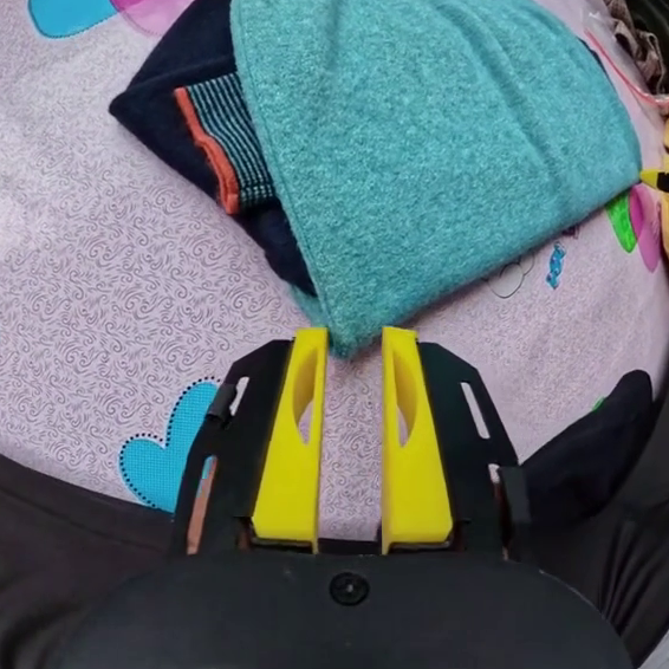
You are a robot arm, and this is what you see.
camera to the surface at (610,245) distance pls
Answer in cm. 33.2 cm
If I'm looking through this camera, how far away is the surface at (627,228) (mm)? 349 mm
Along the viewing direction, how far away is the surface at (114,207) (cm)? 18.1 cm
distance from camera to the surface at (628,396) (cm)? 32.9 cm
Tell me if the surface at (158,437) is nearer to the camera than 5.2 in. No
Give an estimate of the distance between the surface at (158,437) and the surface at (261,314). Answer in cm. 10.9 cm
